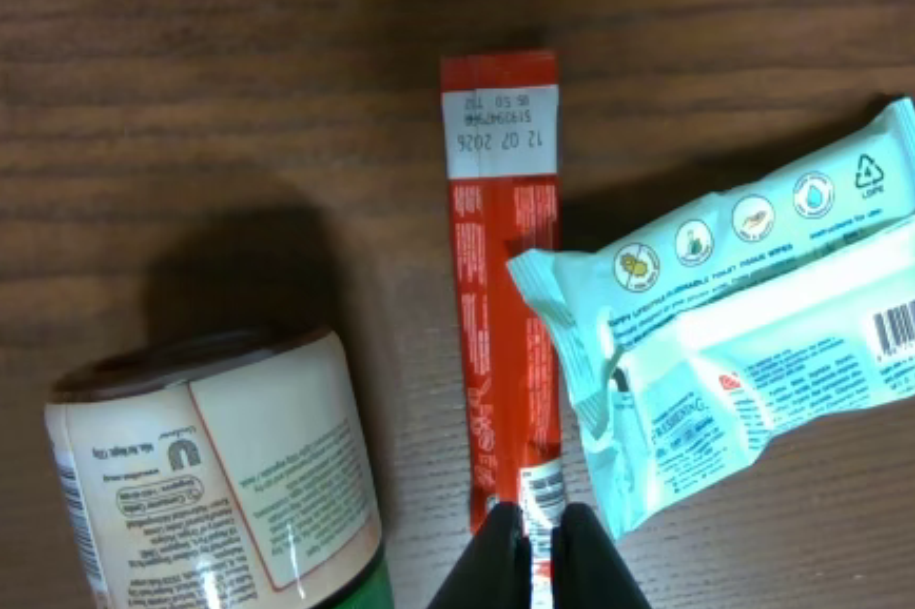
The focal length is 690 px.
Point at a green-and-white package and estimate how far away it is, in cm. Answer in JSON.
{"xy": [736, 327], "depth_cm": 18.7}
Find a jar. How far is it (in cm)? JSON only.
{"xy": [203, 426], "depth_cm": 13.7}
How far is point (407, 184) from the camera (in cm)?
20.0
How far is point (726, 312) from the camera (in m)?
0.186
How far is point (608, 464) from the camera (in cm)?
19.2
